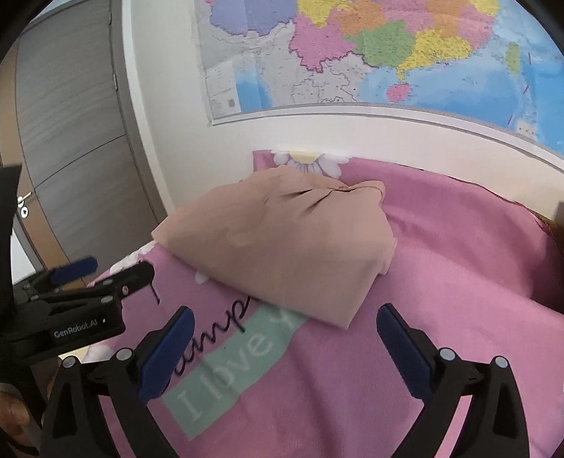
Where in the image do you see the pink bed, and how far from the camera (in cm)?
(466, 285), 17 centimeters

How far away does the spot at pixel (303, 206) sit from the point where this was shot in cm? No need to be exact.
24 centimeters

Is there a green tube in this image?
No

